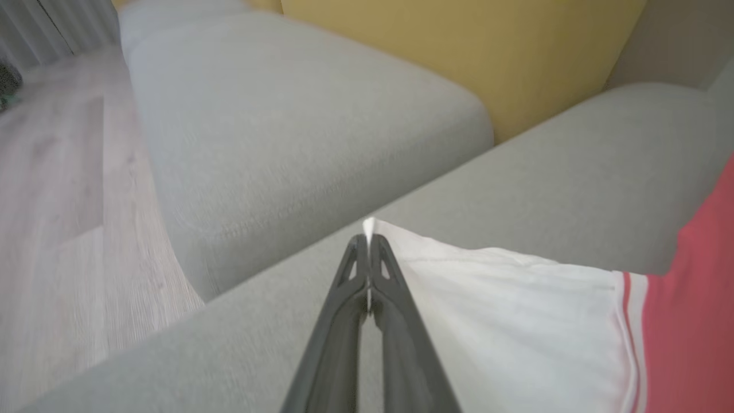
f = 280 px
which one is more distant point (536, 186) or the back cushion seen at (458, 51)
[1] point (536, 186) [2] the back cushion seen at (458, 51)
2
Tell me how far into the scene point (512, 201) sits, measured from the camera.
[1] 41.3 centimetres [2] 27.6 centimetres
2
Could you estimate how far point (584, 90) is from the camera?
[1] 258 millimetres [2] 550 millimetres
2
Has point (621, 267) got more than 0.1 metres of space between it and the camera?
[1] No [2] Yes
2
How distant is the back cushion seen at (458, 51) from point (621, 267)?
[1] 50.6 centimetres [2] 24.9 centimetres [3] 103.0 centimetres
1
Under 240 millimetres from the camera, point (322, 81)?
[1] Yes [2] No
2
